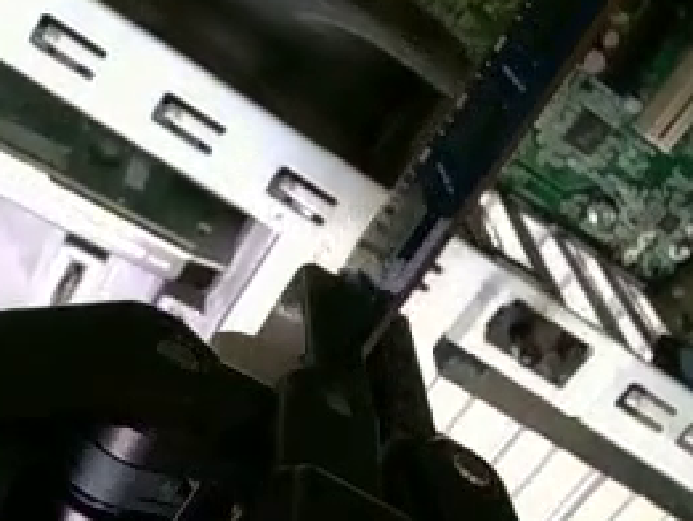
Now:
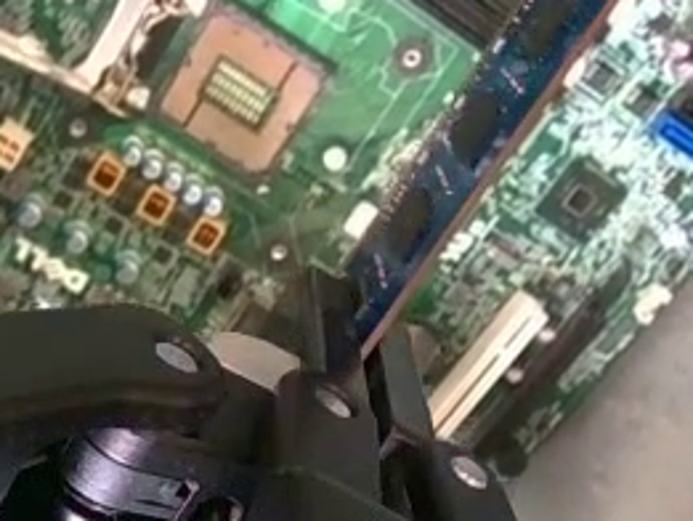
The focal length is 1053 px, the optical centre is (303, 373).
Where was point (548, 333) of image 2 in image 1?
out of view
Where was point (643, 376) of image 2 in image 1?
out of view
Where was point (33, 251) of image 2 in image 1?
out of view
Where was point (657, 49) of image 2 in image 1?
out of view
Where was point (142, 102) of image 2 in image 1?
out of view
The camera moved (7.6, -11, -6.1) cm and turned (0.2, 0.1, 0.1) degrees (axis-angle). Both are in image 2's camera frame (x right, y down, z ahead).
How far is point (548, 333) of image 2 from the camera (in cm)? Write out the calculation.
In image 1: out of view, so can't triangulate
Depth ≈ 35.1 cm
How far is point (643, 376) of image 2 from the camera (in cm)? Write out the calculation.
In image 1: out of view, so can't triangulate
Depth ≈ 35.1 cm
